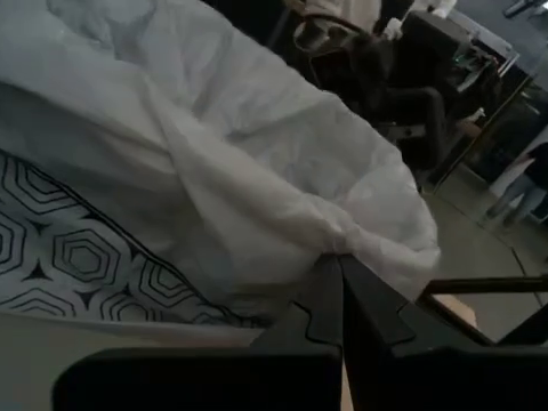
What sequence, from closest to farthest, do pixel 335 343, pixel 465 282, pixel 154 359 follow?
pixel 154 359 → pixel 335 343 → pixel 465 282

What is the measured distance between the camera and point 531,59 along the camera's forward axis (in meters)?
4.156

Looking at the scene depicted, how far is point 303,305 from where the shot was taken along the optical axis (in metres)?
0.073

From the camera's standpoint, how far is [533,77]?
421.0cm

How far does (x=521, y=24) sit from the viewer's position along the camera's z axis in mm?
4091

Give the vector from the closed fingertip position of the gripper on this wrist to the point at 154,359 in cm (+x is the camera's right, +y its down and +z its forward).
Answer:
(-3.1, -0.6, -7.2)

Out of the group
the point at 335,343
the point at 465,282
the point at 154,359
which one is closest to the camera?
the point at 154,359

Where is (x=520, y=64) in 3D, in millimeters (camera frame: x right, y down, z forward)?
(2985, -1716, 4211)

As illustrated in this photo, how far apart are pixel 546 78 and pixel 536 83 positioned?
0.400ft

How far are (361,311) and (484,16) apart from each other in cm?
535.3

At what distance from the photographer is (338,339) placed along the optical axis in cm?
6.1

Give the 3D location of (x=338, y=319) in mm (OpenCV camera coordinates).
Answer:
(12, 21, 68)

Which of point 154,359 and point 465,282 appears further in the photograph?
point 465,282

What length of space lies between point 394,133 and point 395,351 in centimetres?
26.2

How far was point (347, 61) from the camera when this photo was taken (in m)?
0.319

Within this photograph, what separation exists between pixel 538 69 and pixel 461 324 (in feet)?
15.871

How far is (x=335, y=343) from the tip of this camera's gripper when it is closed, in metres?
0.050

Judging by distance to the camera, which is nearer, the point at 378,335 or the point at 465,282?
the point at 378,335

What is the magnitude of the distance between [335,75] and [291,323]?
304 millimetres

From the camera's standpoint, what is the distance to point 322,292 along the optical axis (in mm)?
79

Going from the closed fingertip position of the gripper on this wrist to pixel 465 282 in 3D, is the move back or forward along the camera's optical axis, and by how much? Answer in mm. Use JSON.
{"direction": "forward", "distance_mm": 565}

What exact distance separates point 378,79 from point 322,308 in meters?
0.288

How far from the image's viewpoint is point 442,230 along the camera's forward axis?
11.217 ft

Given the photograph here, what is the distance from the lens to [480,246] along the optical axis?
11.657 ft

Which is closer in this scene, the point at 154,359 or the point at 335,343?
the point at 154,359

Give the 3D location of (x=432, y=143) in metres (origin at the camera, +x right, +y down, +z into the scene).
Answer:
(0.122, -0.048, 0.274)
